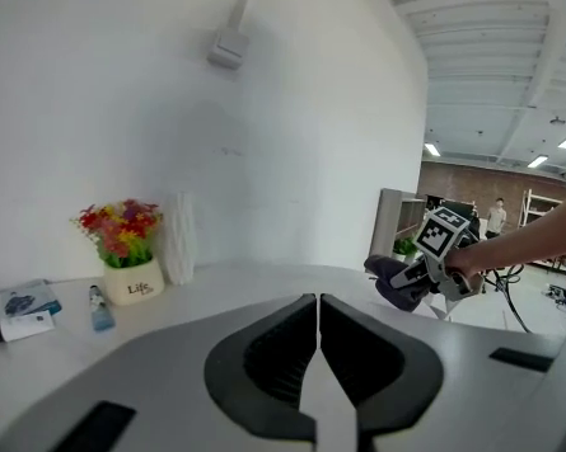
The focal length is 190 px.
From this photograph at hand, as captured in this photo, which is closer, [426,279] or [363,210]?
[426,279]

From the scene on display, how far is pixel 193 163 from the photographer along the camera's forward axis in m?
0.441

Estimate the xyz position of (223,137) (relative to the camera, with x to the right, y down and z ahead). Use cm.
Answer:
(-16.0, -22.3, 46.2)

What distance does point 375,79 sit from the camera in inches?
30.17

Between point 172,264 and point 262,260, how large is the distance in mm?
303

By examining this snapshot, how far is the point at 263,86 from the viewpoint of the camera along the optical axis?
0.473 metres

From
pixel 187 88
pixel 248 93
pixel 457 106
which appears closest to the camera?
pixel 187 88

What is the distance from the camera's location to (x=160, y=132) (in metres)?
0.374

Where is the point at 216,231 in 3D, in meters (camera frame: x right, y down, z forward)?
(-0.182, 0.018, 0.530)

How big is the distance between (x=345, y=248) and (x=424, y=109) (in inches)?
64.75

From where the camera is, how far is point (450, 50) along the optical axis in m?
0.953

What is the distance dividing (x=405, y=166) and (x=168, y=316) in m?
1.614

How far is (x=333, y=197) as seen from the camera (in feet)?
2.624

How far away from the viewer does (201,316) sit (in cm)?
35.5

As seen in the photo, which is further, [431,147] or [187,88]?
[431,147]

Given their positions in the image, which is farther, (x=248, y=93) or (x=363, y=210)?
(x=363, y=210)

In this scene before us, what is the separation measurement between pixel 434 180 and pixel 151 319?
20.436ft

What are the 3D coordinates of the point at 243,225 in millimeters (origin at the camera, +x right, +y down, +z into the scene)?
(-117, -1, 575)

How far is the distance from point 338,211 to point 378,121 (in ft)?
1.889

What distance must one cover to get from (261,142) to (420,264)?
0.507 m

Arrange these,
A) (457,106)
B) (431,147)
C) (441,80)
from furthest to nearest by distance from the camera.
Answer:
(431,147)
(457,106)
(441,80)

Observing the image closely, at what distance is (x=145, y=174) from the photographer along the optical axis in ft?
1.263

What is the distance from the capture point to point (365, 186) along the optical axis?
0.945 metres
